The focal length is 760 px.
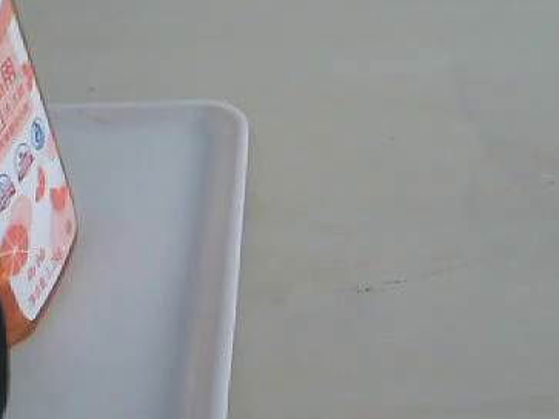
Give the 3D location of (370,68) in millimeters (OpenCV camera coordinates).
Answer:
(58, -90, 478)

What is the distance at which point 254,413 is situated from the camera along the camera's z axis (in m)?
0.292

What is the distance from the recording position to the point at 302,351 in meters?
0.312

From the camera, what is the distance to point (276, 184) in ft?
1.297

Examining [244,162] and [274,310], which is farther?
[244,162]

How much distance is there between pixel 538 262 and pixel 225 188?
156 millimetres

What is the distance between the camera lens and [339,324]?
0.321 m

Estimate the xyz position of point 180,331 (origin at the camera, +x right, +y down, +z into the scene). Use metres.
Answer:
(-0.040, 0.050, 0.325)

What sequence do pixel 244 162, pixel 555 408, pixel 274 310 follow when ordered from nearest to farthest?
1. pixel 555 408
2. pixel 274 310
3. pixel 244 162

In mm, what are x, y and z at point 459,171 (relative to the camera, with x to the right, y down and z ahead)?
(95, -20, 393)

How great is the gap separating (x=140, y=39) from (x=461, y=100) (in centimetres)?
22.5

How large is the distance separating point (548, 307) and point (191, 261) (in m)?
0.159

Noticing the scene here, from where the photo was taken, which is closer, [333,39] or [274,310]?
[274,310]

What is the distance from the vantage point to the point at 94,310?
338 millimetres

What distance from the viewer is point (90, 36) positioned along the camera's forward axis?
530 mm

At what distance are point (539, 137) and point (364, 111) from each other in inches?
3.96

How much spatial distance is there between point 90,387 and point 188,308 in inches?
1.96

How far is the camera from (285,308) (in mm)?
330

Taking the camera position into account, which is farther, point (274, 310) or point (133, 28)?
point (133, 28)

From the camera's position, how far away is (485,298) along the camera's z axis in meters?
0.327

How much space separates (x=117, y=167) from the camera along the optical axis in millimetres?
413

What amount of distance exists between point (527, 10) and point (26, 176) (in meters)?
0.375

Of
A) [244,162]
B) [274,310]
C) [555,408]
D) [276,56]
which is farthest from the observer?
[276,56]
